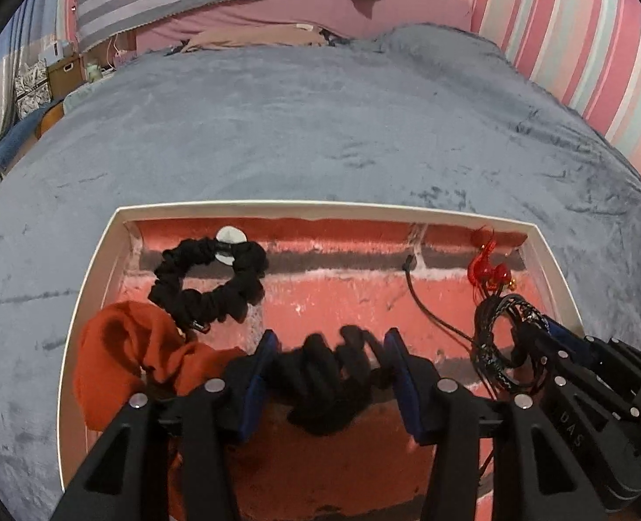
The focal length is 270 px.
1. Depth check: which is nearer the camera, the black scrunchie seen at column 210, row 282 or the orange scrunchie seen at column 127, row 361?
the orange scrunchie
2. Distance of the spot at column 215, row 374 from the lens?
9.9cm
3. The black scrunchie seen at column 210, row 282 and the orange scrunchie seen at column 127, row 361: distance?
8.2cm
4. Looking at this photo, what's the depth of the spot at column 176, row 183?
22.4cm
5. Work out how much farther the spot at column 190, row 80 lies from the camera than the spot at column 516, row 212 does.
20.6cm
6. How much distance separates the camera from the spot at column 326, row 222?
17.4cm
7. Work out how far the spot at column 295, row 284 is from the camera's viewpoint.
16.8cm
